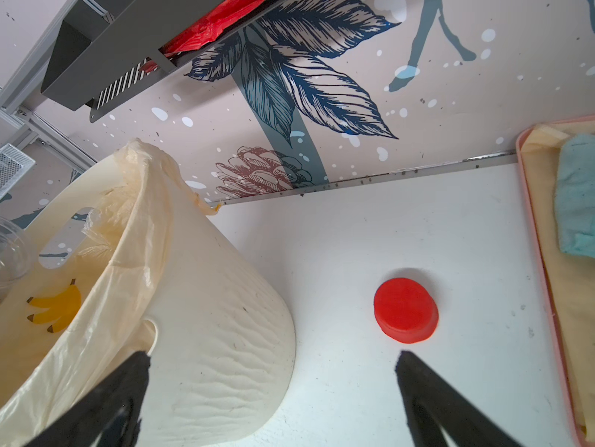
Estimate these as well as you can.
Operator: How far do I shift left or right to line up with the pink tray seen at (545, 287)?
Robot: It comes to 11.3 inches right.
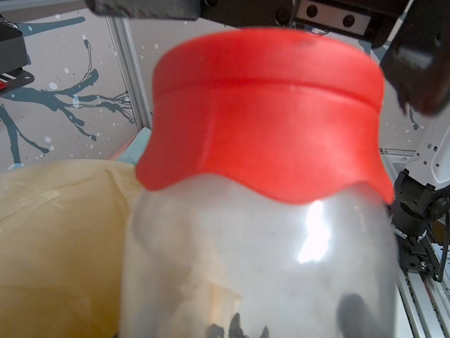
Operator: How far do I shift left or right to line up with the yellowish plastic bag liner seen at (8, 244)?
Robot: It comes to 8.8 inches left.
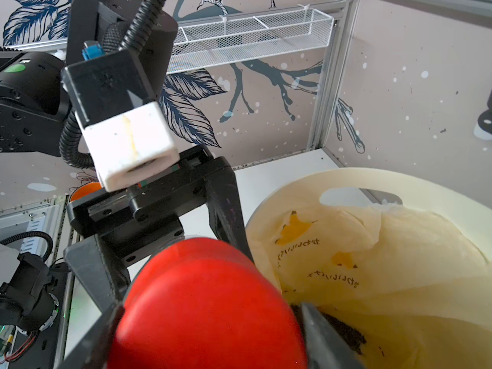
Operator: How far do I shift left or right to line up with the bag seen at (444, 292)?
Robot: It comes to 9.6 inches right.
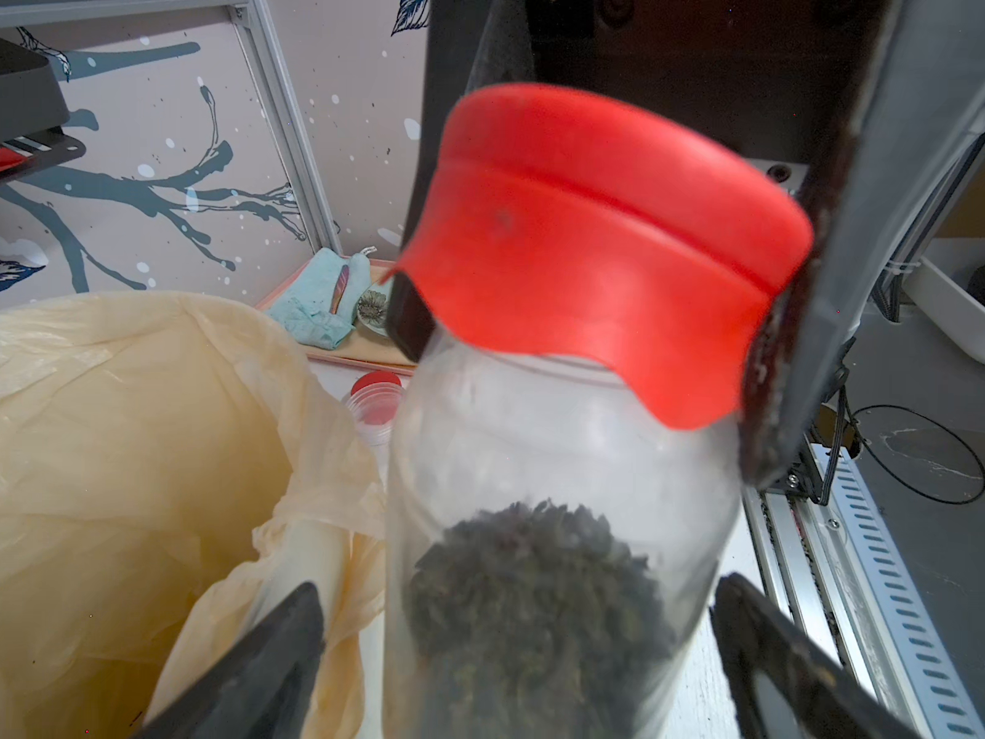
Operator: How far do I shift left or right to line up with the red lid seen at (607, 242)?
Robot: It comes to 0.4 inches right.
